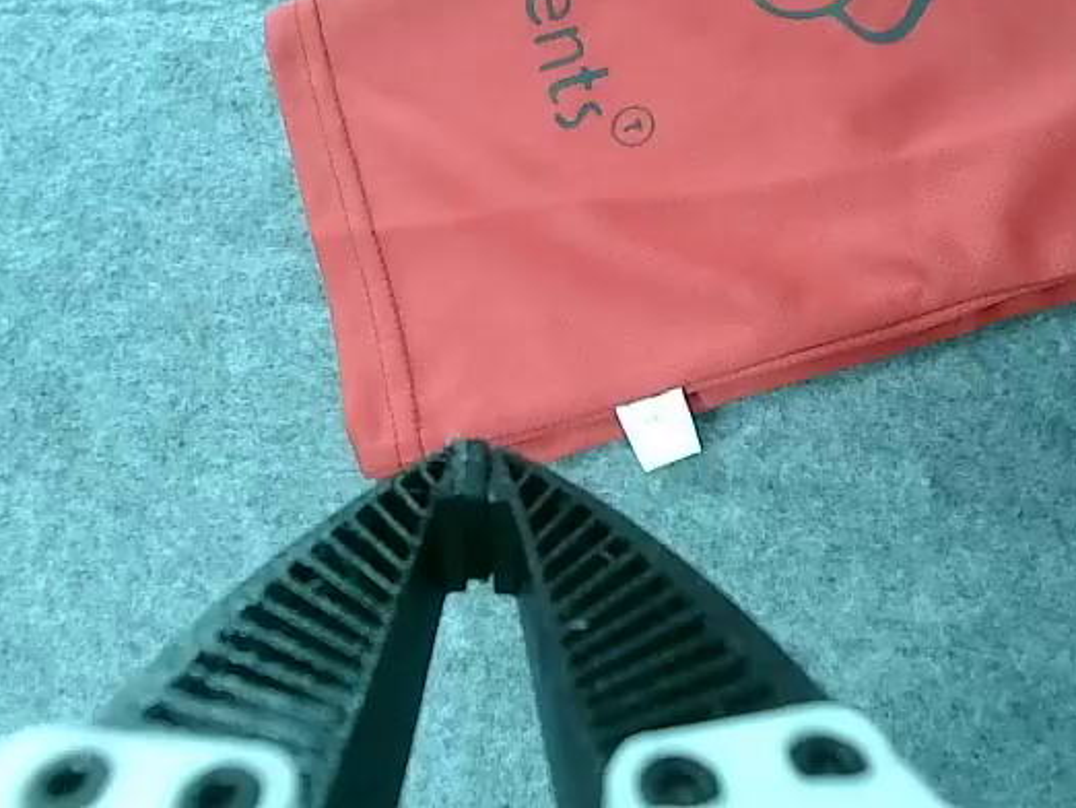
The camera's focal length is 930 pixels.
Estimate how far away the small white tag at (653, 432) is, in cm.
22.5
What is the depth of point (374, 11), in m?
0.280
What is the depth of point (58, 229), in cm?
29.6
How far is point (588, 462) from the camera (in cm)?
23.8
